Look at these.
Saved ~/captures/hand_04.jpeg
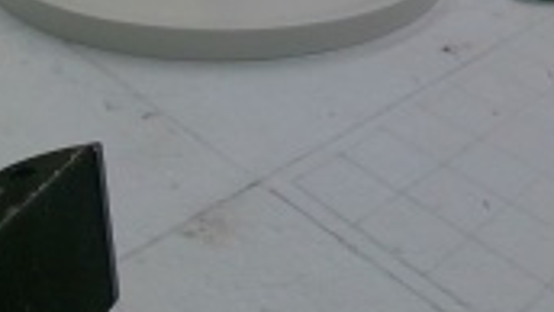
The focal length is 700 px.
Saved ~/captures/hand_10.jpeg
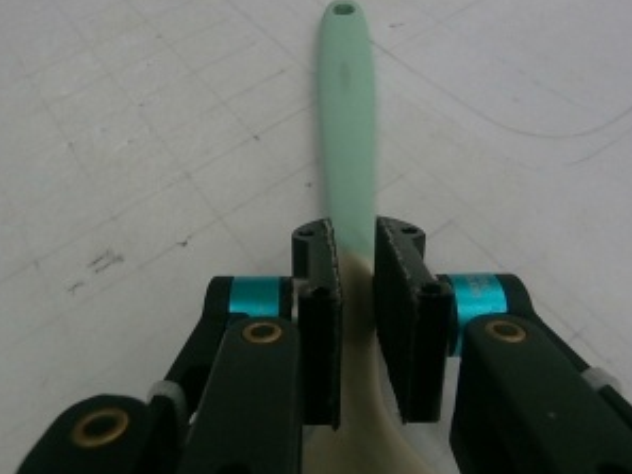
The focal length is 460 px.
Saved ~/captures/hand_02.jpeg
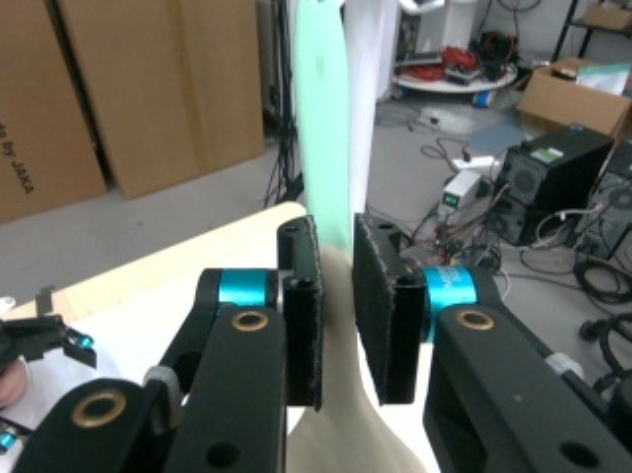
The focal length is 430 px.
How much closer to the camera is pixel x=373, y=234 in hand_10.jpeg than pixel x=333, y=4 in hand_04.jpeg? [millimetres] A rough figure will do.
170 mm

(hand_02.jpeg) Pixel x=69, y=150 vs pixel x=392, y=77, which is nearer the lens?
pixel x=69, y=150

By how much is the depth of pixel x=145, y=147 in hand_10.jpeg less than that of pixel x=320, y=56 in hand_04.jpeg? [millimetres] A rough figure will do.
129 mm

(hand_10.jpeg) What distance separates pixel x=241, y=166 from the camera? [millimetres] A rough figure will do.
132 mm

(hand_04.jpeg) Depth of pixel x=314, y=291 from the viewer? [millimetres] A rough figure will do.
169 mm

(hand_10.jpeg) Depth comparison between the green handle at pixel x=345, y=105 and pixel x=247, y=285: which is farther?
the green handle at pixel x=345, y=105

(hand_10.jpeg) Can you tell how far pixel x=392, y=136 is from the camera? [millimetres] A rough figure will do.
135 mm

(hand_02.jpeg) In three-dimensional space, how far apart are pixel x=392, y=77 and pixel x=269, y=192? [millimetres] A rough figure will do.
1397 mm

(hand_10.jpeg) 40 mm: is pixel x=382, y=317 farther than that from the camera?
yes

